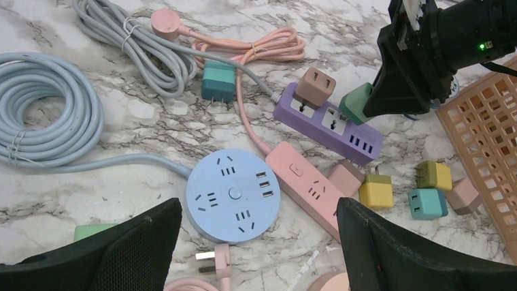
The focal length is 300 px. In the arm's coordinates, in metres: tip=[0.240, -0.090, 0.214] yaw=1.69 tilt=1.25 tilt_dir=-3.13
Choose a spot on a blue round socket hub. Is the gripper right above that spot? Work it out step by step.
Blue round socket hub: at (233, 190)
Spot straight below the gripper: (212, 244)
Gap right in the picture ≈ 0.017 m
Gap up in the picture ≈ 0.057 m
Picture right, in the arm's axes = (cos(yaw), sin(yaw)) = (cos(1.69), sin(1.69)) = (-0.119, 0.993)
Picture up, in the arm's axes = (-sin(yaw), cos(yaw)) = (-0.993, -0.119)
Move = gap right * picture right + gap up * picture up = 0.017 * (-0.119, 0.993) + 0.057 * (-0.993, -0.119) = (-0.059, 0.010) m
Target = tip + move = (0.240, -0.090) + (-0.059, 0.010) = (0.181, -0.080) m
Length of the move = sqrt((-0.059)^2 + 0.010^2) = 0.060 m
Lined up (within 0.02 m)? 0.060 >= 0.02, so no
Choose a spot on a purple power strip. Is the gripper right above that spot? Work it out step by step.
Purple power strip: at (356, 141)
Spot straight below the gripper: (212, 244)
Gap right in the picture ≈ 0.187 m
Gap up in the picture ≈ 0.144 m
Picture right, in the arm's axes = (cos(yaw), sin(yaw)) = (cos(1.69), sin(1.69)) = (-0.119, 0.993)
Picture up, in the arm's axes = (-sin(yaw), cos(yaw)) = (-0.993, -0.119)
Move = gap right * picture right + gap up * picture up = 0.187 * (-0.119, 0.993) + 0.144 * (-0.993, -0.119) = (-0.165, 0.169) m
Target = tip + move = (0.240, -0.090) + (-0.165, 0.169) = (0.075, 0.079) m
Length of the move = sqrt((-0.165)^2 + 0.169^2) = 0.236 m
Lined up (within 0.02 m)? 0.236 >= 0.02, so no
